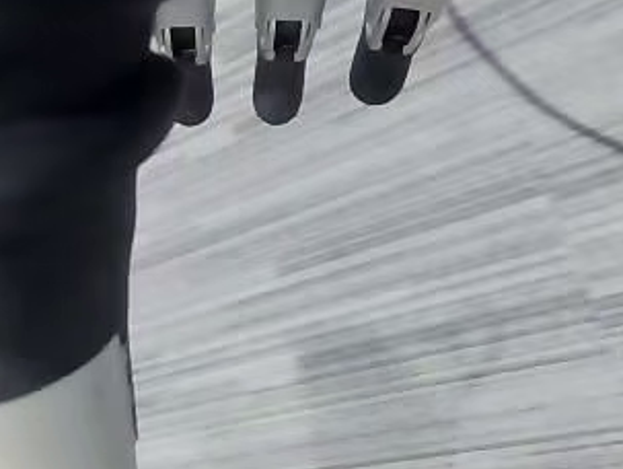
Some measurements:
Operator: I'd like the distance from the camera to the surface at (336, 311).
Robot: Roughly 66.3 centimetres
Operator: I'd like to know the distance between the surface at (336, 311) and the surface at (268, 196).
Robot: Roughly 16.0 centimetres
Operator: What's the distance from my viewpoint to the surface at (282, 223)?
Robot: Roughly 71.3 centimetres
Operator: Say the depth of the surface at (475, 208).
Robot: Roughly 62.1 centimetres
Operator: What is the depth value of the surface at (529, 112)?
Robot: Roughly 61.9 centimetres
